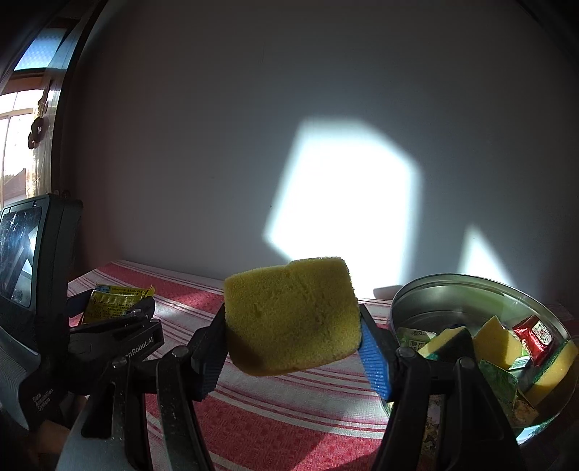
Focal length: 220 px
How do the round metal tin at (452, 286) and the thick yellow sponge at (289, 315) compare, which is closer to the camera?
The thick yellow sponge is in front.
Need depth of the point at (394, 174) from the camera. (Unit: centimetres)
Roughly 32.6 centimetres from the viewpoint.
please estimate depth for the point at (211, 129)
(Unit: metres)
The camera is 0.389 metres from the point at (211, 129).
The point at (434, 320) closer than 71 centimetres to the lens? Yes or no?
Yes
